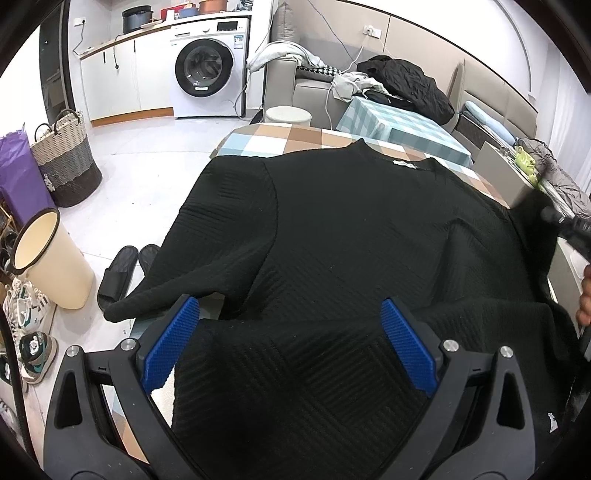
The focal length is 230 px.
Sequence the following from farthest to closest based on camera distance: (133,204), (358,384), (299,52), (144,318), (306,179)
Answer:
(299,52) → (133,204) → (306,179) → (144,318) → (358,384)

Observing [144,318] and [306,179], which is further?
[306,179]

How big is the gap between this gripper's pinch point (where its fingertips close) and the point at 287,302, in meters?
0.076

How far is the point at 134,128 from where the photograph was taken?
167.7 cm

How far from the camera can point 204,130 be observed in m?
1.636

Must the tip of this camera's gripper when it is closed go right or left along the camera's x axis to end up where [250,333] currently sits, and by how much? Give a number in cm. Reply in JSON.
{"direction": "left", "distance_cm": 2.7}

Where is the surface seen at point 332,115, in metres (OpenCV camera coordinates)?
(0.344, -0.911, 1.566)

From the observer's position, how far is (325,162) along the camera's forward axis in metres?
0.387

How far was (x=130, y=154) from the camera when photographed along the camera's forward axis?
4.453ft

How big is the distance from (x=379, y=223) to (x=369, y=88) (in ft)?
5.162

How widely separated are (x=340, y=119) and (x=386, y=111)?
1.443 ft

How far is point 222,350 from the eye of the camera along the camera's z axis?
14.4 cm

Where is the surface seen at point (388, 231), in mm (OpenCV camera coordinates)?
(132, -4, 282)

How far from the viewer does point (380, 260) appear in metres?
0.248

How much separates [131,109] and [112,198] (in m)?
1.456

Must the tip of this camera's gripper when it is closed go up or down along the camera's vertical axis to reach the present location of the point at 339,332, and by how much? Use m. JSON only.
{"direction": "down", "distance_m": 0.041}

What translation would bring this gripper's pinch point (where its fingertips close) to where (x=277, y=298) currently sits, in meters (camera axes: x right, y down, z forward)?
(-0.009, 0.024, 0.072)

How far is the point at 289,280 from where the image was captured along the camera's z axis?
21.7 centimetres

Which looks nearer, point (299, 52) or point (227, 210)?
point (227, 210)

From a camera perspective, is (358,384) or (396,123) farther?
(396,123)

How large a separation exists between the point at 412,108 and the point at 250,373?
75.77 inches

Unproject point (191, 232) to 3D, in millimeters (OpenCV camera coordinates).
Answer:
(-113, -2, 249)

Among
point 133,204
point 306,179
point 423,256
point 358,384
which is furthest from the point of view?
point 133,204

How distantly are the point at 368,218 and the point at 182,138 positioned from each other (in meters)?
1.717

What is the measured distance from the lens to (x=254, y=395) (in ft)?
0.444

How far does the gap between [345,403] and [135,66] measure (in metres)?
2.634

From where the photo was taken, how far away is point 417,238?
0.904 feet
